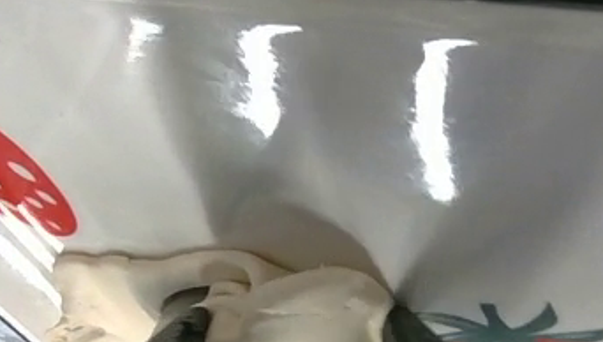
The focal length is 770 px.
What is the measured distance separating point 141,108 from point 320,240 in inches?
1.51

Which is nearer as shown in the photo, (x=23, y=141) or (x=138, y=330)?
(x=23, y=141)

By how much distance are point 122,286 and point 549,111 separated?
12.5 centimetres

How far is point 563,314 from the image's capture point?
123mm

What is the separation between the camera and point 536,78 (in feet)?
0.277

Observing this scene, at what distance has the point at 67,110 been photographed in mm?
133

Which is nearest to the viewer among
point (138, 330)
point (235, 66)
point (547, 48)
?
point (547, 48)

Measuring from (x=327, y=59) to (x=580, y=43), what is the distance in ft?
0.099

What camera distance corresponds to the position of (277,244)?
14.2cm

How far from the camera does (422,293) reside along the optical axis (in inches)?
5.35

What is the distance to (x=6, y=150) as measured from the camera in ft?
0.518

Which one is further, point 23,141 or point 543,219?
point 23,141

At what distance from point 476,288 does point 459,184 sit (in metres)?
0.029

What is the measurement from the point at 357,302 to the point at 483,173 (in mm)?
45

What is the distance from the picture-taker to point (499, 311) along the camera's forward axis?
0.131 metres

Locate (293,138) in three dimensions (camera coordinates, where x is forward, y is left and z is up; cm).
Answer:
(11.1, 0.1, 0.5)

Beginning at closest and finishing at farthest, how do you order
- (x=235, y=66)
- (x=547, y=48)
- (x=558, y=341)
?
(x=547, y=48), (x=235, y=66), (x=558, y=341)

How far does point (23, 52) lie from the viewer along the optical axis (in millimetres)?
123

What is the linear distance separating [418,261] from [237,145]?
0.118 ft

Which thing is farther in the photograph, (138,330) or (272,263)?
(138,330)

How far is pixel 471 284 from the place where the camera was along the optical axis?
0.127m

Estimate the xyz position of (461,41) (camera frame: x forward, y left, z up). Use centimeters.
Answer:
(8.4, -1.7, 1.4)

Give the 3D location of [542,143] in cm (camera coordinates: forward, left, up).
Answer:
(9.2, -2.9, 0.3)
